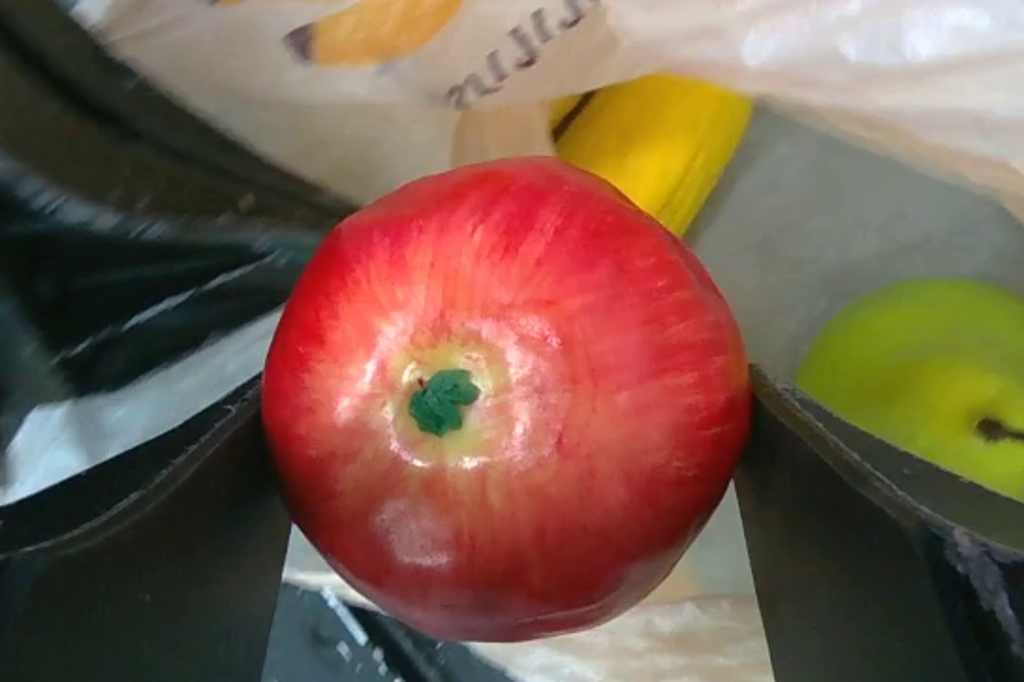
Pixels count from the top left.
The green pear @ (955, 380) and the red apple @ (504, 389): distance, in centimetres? 11.5 cm
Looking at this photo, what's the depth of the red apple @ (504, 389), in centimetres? 10.3 cm
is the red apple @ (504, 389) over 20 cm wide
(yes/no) no
